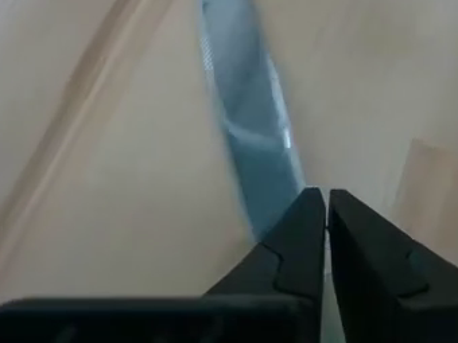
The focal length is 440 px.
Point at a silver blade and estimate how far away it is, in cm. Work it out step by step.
Position in the image: (239, 66)
Edge pixels: (209, 84), (273, 66)
Size in pixels = sqrt((273 - 209)**2 + (84 - 66)**2) = 66 px
True size ~ 2.1 cm
Depth = focal length * true size / size in pixels = 440 * 2.1 / 66 = 14.0 cm
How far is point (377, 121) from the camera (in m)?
0.14
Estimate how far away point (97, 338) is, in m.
0.04
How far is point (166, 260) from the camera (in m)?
0.12
